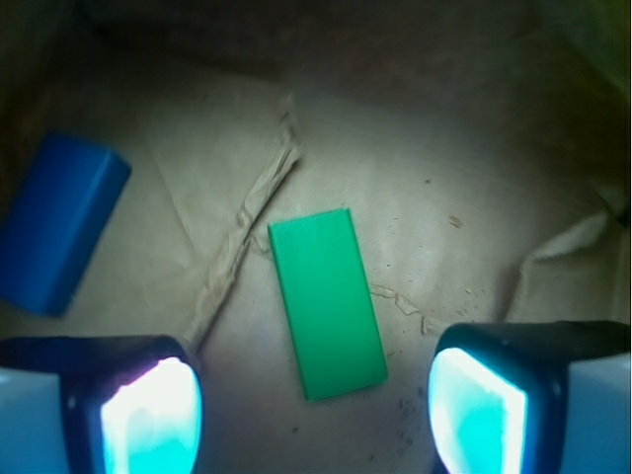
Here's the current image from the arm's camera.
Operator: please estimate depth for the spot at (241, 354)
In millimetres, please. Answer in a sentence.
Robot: In camera coordinates, the spot at (241, 354) has a depth of 119 millimetres.
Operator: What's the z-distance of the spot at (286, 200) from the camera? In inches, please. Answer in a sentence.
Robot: The camera sees the spot at (286, 200) at a depth of 5.1 inches.
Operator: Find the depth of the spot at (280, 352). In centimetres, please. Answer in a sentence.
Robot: The camera is separated from the spot at (280, 352) by 12.0 centimetres.
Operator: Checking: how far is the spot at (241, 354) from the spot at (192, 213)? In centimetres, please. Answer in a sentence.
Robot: Going straight from the spot at (241, 354) to the spot at (192, 213) covers 5.6 centimetres.
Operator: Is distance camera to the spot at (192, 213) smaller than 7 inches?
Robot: Yes.
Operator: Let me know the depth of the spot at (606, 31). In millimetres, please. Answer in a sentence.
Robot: The z-distance from the camera to the spot at (606, 31) is 80 millimetres.
